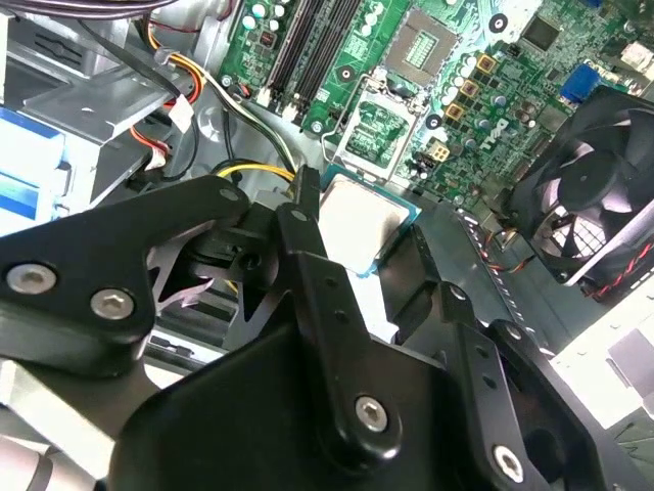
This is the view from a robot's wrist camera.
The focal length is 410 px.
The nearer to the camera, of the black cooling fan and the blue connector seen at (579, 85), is the black cooling fan.
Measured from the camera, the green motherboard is twelve inches away.
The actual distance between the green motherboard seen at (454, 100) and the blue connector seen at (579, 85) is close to three inches.
